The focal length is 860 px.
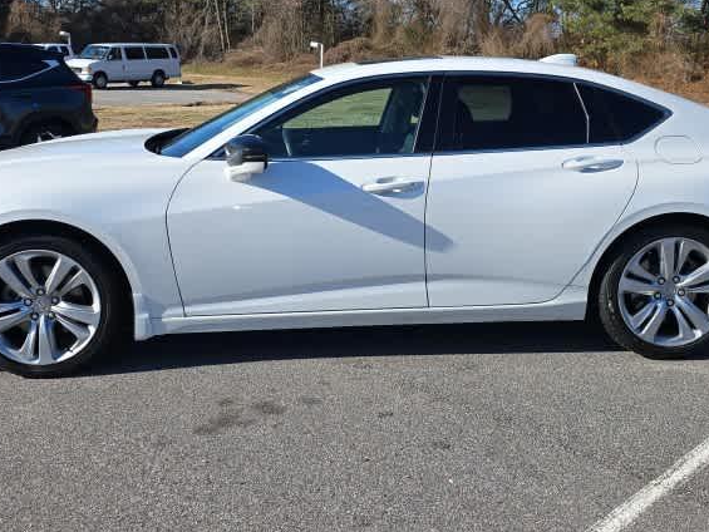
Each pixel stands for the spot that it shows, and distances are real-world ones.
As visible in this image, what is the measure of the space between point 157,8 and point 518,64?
226 ft

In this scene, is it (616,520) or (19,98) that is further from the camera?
(19,98)

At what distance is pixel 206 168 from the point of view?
13.5ft

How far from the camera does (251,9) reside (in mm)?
60251

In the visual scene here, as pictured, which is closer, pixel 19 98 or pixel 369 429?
pixel 369 429

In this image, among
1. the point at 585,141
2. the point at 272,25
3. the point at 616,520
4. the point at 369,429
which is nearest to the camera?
the point at 616,520

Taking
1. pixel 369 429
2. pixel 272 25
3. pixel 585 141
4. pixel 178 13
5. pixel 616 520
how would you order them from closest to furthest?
pixel 616 520 < pixel 369 429 < pixel 585 141 < pixel 272 25 < pixel 178 13

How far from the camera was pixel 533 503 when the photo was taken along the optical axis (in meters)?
3.10

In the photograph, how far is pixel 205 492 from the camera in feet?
10.4

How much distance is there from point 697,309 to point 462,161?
1.45 meters

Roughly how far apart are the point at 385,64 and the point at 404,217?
2.93 ft

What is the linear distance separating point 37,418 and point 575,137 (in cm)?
289

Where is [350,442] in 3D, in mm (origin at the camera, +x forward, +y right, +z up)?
(3559, -15, -711)

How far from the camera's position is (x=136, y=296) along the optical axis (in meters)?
4.09

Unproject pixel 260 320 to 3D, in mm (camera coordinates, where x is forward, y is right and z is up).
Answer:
(4195, -457, -259)

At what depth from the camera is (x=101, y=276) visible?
4.08m

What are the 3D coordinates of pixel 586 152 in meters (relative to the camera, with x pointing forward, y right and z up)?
(4.31, 1.18, 0.58)

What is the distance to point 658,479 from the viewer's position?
327cm

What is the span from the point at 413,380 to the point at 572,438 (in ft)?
2.85

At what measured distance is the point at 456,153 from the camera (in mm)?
4233

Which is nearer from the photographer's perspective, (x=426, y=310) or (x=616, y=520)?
(x=616, y=520)

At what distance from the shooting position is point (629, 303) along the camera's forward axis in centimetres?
444

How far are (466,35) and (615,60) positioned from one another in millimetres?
8496
